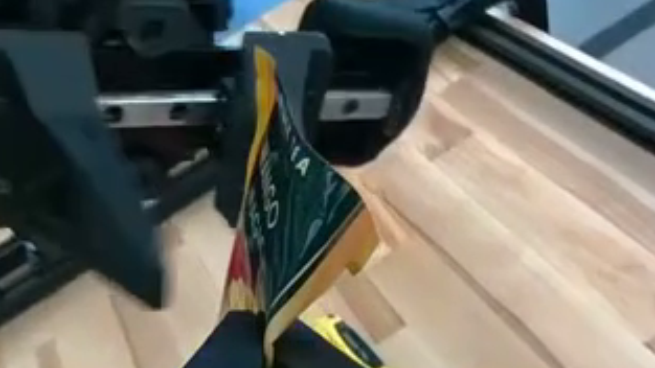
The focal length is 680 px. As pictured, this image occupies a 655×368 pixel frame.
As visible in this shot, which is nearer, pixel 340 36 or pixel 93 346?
pixel 340 36

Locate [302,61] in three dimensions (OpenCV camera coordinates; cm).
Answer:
(-0.8, -3.4, 19.6)

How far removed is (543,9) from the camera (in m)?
0.59

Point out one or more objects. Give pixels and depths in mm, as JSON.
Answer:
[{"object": "sachet", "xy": [294, 228], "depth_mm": 104}]

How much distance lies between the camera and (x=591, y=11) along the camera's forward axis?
187.3 centimetres

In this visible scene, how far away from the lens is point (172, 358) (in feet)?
1.48

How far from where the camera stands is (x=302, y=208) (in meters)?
0.10

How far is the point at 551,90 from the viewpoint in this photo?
1.715ft

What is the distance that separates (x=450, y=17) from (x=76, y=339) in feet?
1.27

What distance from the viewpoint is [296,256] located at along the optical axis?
101 mm

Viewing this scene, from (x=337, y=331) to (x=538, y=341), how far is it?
0.375 feet

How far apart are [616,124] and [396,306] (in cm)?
18.9

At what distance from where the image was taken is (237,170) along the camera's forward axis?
0.663 ft

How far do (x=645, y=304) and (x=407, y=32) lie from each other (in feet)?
0.82

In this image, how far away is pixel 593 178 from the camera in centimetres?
46.1

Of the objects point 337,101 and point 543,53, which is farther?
point 543,53

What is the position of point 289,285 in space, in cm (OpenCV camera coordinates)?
(-0.6, 1.5, 9.9)

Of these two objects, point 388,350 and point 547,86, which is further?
point 547,86
